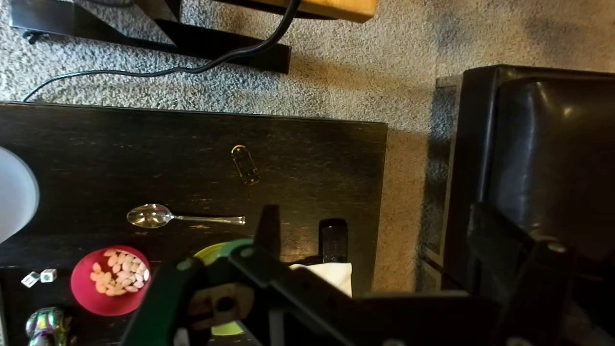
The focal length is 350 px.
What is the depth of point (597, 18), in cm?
118.8
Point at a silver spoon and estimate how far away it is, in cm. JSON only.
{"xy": [206, 219], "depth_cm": 64.0}
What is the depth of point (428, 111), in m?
1.13
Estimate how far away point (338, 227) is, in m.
0.68
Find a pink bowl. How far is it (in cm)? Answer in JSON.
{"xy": [103, 305], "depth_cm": 61.1}
